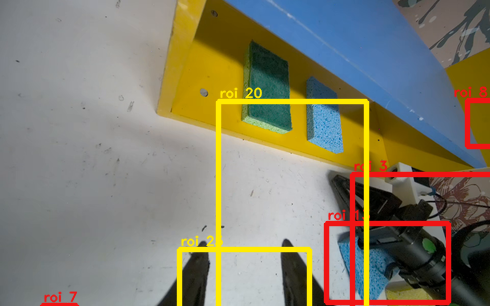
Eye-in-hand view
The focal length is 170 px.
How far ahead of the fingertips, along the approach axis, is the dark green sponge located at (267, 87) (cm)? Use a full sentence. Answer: The approach-axis offset between the TCP and the dark green sponge located at (267, 87) is 18.3 centimetres.
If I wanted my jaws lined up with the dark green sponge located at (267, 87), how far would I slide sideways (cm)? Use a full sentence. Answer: Measured sideways from the fingers, the position of the dark green sponge located at (267, 87) is 3.5 centimetres right.
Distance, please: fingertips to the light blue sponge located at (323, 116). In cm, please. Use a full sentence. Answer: Measured at the fingertips, my distance to the light blue sponge located at (323, 116) is 26.6 centimetres.
